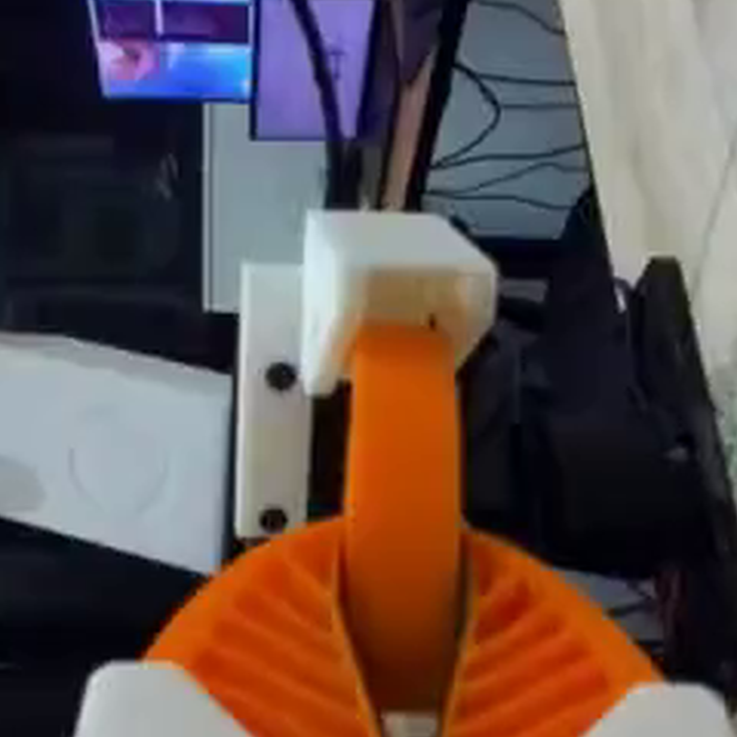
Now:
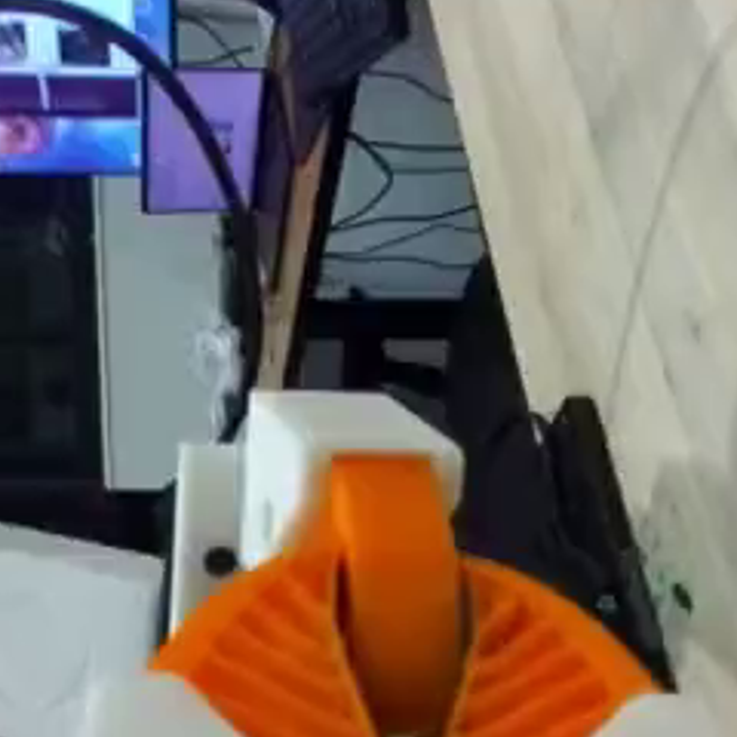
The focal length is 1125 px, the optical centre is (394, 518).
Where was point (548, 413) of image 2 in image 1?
[631, 277]
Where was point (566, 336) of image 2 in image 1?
[654, 198]
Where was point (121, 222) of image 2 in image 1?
[229, 149]
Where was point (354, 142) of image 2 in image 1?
[462, 72]
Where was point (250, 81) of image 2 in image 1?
[360, 5]
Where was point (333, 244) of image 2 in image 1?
[437, 177]
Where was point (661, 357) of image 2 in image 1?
out of view
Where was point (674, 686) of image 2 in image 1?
out of view
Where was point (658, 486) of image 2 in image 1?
out of view
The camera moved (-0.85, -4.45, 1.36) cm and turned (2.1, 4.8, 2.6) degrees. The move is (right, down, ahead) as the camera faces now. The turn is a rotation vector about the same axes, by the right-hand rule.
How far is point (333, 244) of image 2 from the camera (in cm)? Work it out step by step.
Match in image 1: (437, 177)
Lens distortion: small
Without the rotation = (437, 177) rotated by (-2.1, -4.8, -2.6) degrees = (328, 222)
Shift in y = 222 - 244 = -22 px
Pixels from centre = 222 - 518 = -296 px
Depth = (focal length · move down - pixels from centre · move ahead) / shift = (1125 · (-4.45) - (-296) · 1.36) / (-22) = (-5006.25 - (-402.56)) / (-22) = -4603.69 / (-22) = 209.3 cm
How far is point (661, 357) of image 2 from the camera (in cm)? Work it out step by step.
Match in image 1: out of view, so can't triangulate
Depth ≈ 42.9 cm
